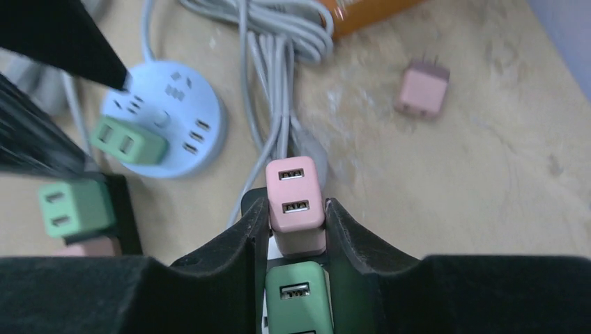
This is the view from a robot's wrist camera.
Operator: Is the list [the green plug at [138, 147], the pink plug at [425, 80]] already sorted by image x from smallest to largest, with x growing rightward?
Robot: yes
Operator: With y measured upward from the image's bottom edge, which of the green plug at [138, 147] or the dusty-pink square USB plug at [296, 215] comes first when sorting by y ascending?
Robot: the dusty-pink square USB plug
Operator: Which half of the photo could be discarded by mistake without losing the pink plug at [425, 80], right or left?
Robot: left
Operator: If the arm carries something sideways from the dusty-pink square USB plug at [296, 215] to the green plug at [138, 147], which direction does it move across the picture, left or right?
Robot: left
Operator: If the dusty-pink square USB plug at [296, 215] and the pink plug at [425, 80] were towed in a line straight toward the camera, would the pink plug at [425, 80] be in front?
Robot: no
